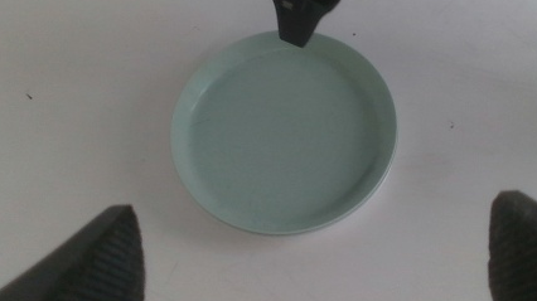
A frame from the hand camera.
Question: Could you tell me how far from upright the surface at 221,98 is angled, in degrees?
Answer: 87

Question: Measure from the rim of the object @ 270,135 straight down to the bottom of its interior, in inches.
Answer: 0.7

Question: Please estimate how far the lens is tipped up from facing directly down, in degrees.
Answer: 30

